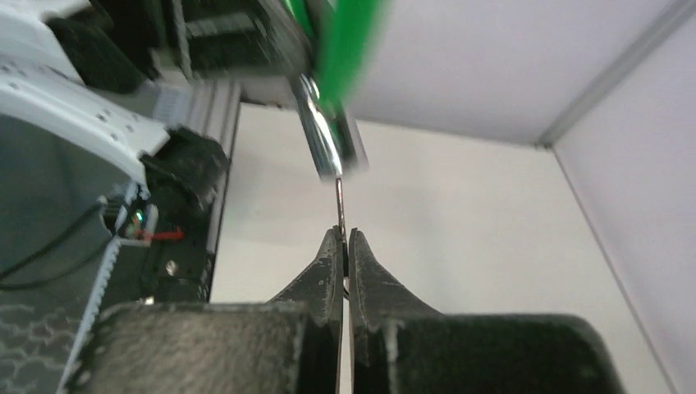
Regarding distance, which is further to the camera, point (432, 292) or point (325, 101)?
point (432, 292)

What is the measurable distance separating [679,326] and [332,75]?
0.757 m

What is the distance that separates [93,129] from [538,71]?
0.756 meters

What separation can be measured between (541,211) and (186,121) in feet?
2.239

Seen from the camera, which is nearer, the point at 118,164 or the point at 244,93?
the point at 118,164

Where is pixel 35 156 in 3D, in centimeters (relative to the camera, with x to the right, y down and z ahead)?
(-44.4, -5.8, 49.3)

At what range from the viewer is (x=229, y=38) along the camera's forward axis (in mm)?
161

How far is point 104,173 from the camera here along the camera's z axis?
0.505m

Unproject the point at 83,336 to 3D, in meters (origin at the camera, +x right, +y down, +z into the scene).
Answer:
(-0.300, 0.156, 0.393)

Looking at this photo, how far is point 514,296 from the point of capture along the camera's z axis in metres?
0.574

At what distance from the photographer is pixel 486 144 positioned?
772 mm

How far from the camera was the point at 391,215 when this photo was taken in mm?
600

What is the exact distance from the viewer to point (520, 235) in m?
0.650

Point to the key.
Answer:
(339,205)

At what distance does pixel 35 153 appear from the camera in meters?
0.495

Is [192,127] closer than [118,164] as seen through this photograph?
No

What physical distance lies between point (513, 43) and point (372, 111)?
0.985 feet

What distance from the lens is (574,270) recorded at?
638mm
